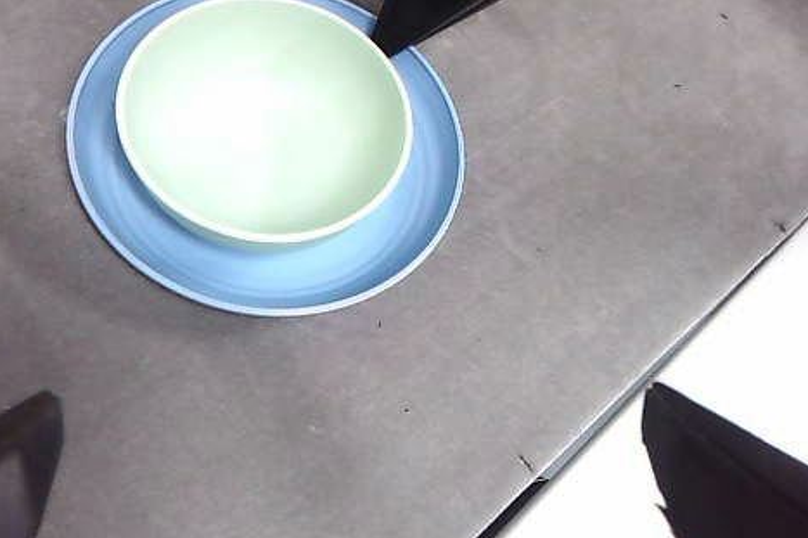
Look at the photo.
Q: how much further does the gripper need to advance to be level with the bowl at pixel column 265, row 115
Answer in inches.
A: 12.3 in from the fingertips.
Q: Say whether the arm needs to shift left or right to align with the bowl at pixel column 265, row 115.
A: The answer is left.
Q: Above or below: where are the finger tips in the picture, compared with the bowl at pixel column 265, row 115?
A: In the picture, the finger tips are below the bowl at pixel column 265, row 115.
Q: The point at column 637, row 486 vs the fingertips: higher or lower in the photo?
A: In the photo, the point at column 637, row 486 appears lower than the fingertips.
